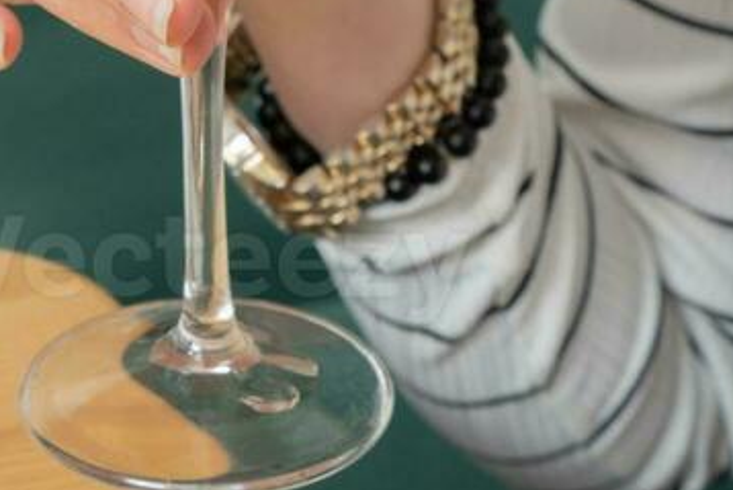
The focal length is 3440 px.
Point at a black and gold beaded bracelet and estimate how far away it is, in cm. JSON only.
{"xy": [402, 126], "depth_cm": 69.0}
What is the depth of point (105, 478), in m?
0.551
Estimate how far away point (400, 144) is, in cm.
69.1
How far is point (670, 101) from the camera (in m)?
0.786
